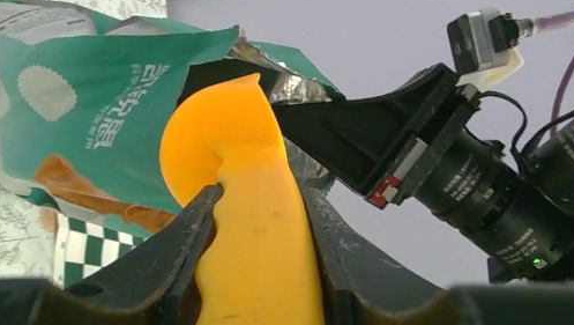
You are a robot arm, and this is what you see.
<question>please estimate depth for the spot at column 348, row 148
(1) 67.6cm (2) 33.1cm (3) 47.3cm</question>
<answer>2</answer>
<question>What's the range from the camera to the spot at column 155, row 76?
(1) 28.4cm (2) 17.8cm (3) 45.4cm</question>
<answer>1</answer>
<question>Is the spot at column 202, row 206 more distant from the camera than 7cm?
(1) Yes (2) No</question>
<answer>1</answer>
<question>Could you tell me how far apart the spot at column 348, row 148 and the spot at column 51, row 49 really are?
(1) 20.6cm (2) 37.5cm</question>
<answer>1</answer>
